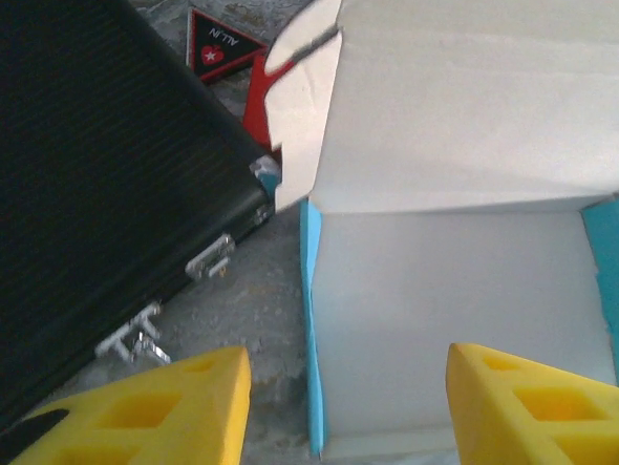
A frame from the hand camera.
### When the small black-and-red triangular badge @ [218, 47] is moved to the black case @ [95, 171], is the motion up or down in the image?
down

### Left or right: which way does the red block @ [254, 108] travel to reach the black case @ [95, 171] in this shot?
left

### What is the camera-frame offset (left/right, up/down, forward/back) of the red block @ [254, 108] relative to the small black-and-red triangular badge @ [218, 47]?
1.2 inches to the right, then 2.0 inches down, then 1.3 inches back

